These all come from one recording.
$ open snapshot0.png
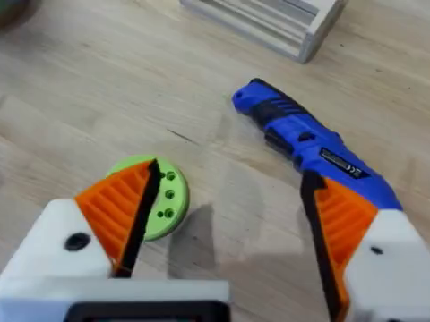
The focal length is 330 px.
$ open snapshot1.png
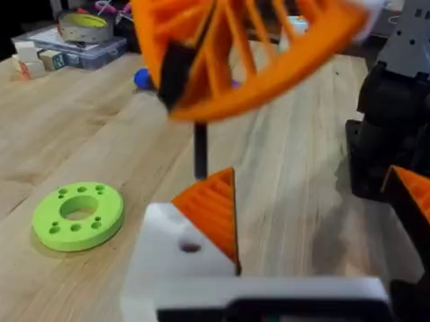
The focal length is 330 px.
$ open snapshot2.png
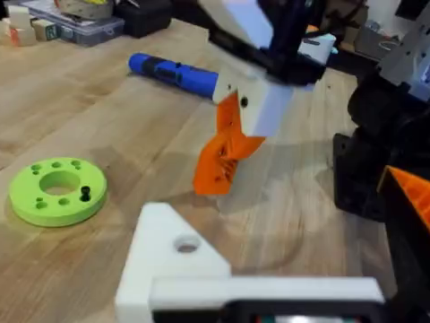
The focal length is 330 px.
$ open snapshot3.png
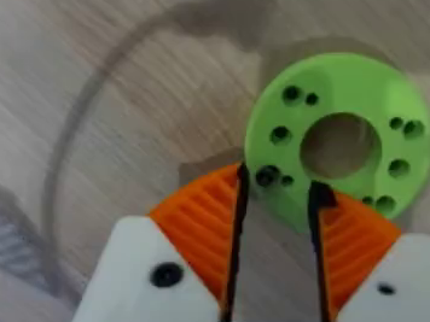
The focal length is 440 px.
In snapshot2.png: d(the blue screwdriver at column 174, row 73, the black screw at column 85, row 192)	319 mm
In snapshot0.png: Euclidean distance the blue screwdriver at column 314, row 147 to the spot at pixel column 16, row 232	318 mm
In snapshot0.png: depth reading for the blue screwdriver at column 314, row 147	317 mm
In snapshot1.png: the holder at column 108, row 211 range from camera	355 mm
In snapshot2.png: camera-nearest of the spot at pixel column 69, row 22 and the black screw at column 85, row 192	The black screw at column 85, row 192
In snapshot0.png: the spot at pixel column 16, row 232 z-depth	348 mm
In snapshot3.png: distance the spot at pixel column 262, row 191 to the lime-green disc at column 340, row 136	49 mm
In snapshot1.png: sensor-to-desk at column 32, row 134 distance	493 mm
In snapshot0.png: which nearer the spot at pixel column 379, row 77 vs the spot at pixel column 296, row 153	The spot at pixel column 296, row 153
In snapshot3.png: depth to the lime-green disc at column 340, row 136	212 mm
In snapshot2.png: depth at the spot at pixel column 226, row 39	291 mm
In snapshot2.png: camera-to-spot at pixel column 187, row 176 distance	418 mm
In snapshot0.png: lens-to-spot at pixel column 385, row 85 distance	379 mm
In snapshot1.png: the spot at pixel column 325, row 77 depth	741 mm
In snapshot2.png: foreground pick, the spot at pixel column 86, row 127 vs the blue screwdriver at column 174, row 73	The spot at pixel column 86, row 127
